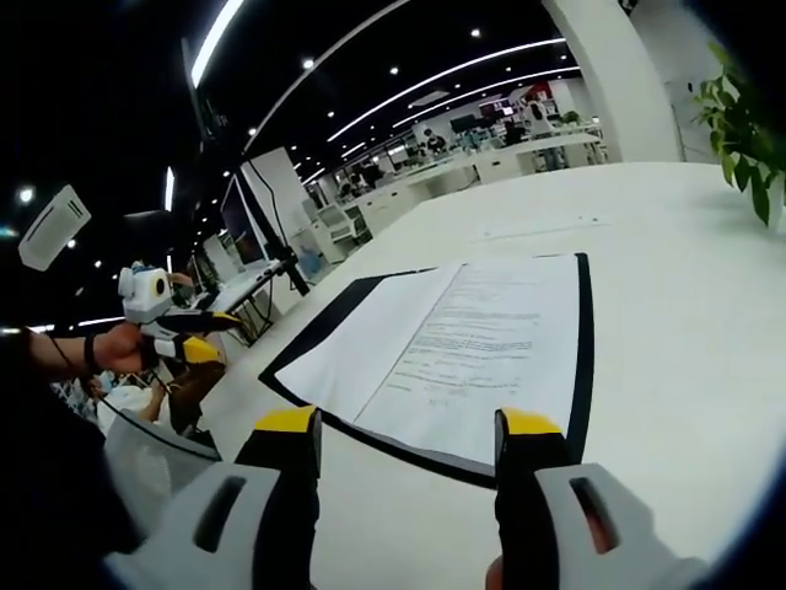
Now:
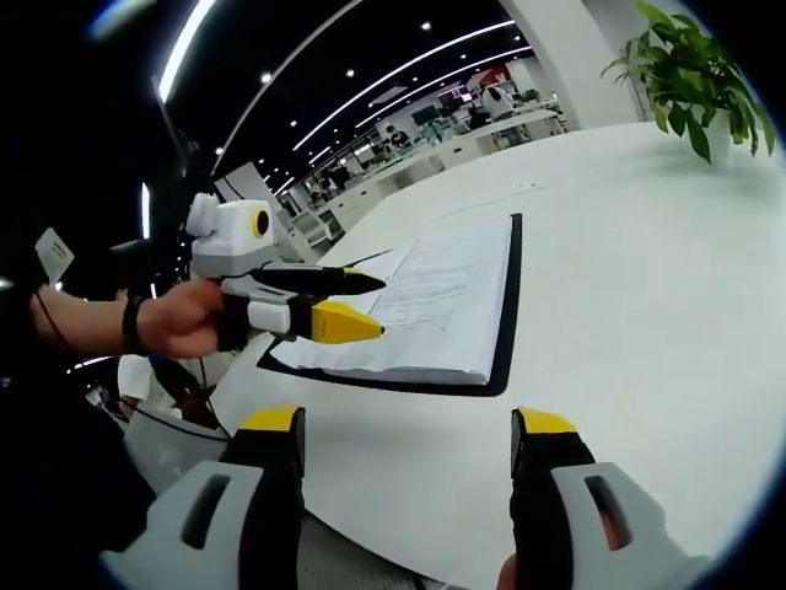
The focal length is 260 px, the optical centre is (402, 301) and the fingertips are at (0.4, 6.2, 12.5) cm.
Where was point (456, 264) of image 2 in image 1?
[516, 310]
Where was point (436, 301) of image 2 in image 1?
[494, 359]
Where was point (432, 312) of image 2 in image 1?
[490, 376]
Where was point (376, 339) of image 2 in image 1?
[412, 397]
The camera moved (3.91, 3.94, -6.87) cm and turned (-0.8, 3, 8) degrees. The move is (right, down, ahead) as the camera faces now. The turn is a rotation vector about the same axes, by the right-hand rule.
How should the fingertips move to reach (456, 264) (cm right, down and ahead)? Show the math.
Match in image 1: (516, 310)
Lens distortion: too large to triangulate
Depth by eye ~ 34.2 cm
Right of the camera = (x - centre x) * depth / focal length = (456 - 402) * 34.2 / 260 = 7.1 cm
Down from the camera = (y - centre y) * depth / focal length = (264 - 301) * 34.2 / 260 = -4.9 cm
Offset = (right, down, depth) - fingertips = (7.1, -4.9, 34.2) - (0.4, 6.2, 12.5) = (6.7, -11.1, 21.7) cm
Between the fingers? no
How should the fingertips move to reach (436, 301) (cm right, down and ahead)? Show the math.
Match in image 1: (494, 359)
Lens distortion: too large to triangulate
Depth by eye ~ 29.8 cm
Right of the camera = (x - centre x) * depth / focal length = (436 - 402) * 29.8 / 260 = 3.9 cm
Down from the camera = (y - centre y) * depth / focal length = (301 - 301) * 29.8 / 260 = 0.0 cm
Offset = (right, down, depth) - fingertips = (3.9, 0.0, 29.8) - (0.4, 6.2, 12.5) = (3.5, -6.2, 17.3) cm
Between the fingers? no
